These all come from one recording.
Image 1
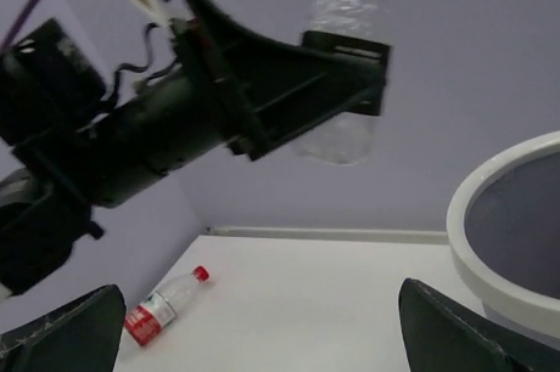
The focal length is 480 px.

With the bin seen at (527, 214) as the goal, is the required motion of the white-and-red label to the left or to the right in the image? Right.
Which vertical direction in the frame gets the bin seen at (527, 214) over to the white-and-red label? Down.
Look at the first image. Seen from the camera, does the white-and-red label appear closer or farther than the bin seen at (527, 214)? Farther.
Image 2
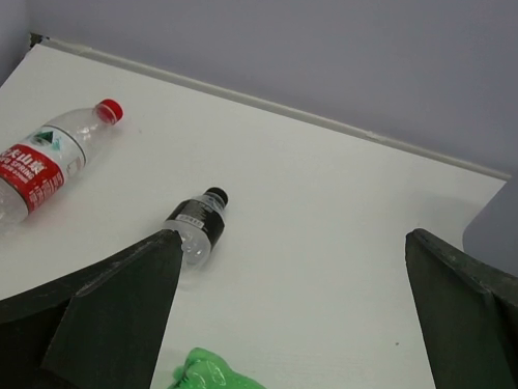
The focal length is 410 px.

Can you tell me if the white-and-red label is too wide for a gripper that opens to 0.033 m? Yep.
